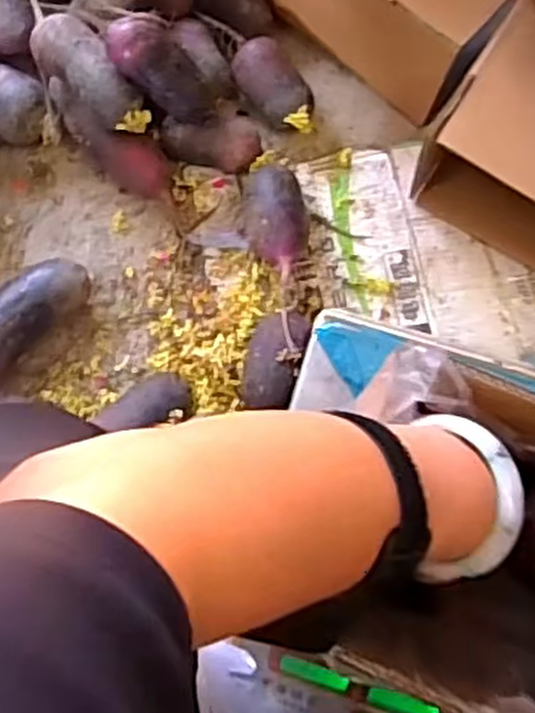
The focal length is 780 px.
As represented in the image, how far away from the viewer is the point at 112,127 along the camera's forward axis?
0.703 metres

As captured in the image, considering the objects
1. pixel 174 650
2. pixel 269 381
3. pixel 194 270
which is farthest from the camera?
pixel 194 270

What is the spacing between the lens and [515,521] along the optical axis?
14.57 inches

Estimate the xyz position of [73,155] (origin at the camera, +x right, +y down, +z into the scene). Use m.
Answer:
(-0.205, -0.214, 0.797)

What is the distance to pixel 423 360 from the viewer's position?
39.1 centimetres

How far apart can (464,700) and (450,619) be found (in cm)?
11.2

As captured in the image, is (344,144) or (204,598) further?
(344,144)

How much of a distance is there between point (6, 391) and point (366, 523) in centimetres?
52.3

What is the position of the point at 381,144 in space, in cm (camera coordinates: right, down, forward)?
(11.8, -22.3, 78.9)

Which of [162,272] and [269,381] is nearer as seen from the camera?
[269,381]

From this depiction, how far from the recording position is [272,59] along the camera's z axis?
74.8 cm

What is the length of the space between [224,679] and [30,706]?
43.9 cm

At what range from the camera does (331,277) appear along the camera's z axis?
0.767 meters

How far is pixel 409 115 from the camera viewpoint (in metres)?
0.762

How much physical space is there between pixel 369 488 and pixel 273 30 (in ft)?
2.134

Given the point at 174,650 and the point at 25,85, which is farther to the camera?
the point at 25,85

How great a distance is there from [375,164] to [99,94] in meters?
0.286

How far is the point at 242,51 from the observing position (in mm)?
757

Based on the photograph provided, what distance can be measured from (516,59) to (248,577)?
578 mm

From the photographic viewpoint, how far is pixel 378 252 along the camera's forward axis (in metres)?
0.766

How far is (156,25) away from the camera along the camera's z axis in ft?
2.183

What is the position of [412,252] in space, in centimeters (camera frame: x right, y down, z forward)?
(14.2, -10.6, 76.3)

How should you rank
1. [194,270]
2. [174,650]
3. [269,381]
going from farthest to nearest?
[194,270]
[269,381]
[174,650]
